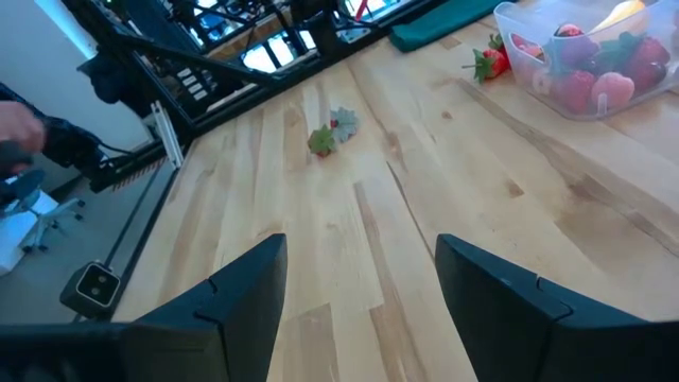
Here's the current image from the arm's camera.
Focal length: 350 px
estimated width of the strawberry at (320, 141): 33 mm
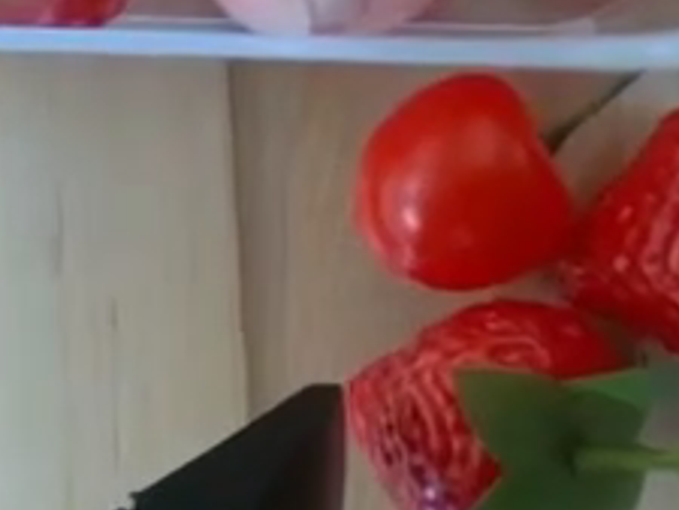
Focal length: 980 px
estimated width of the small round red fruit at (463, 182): 22 mm
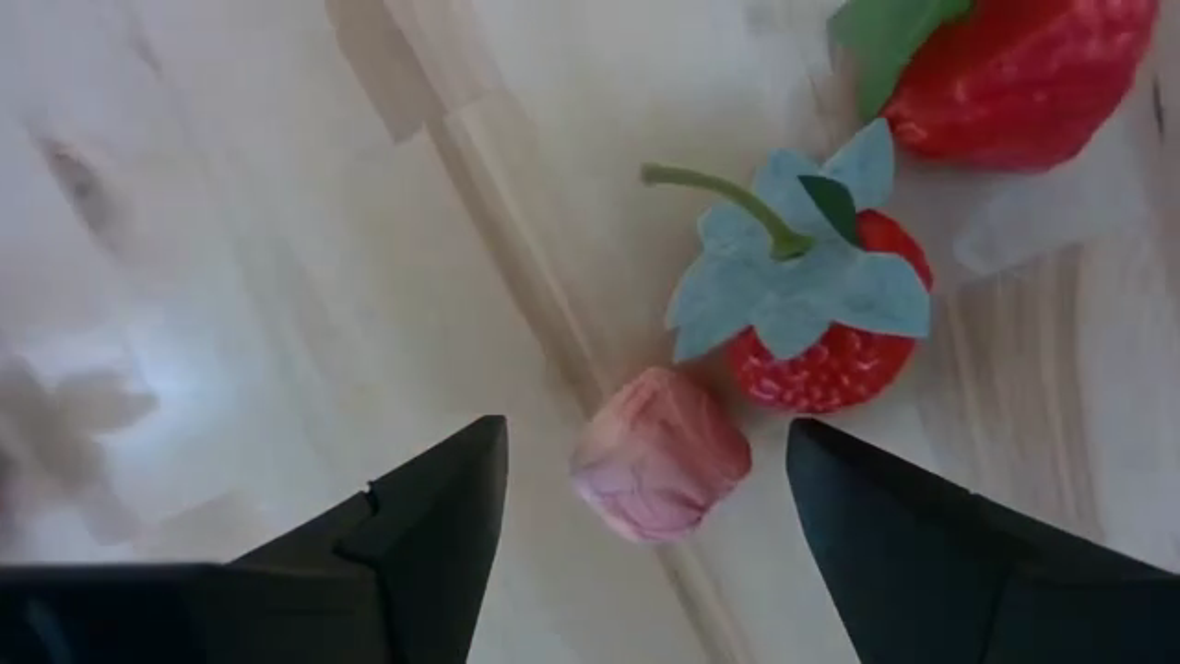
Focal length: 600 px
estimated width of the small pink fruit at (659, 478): 29 mm
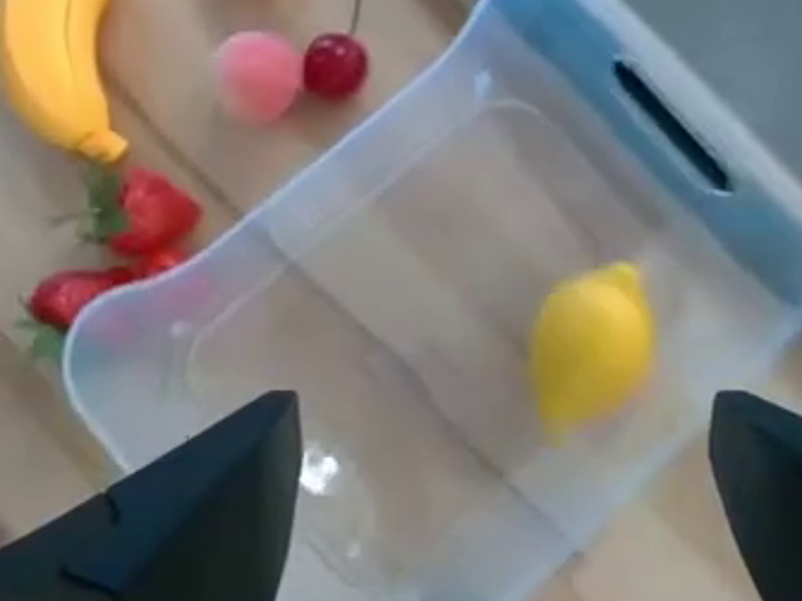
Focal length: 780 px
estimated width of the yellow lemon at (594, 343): 45 mm
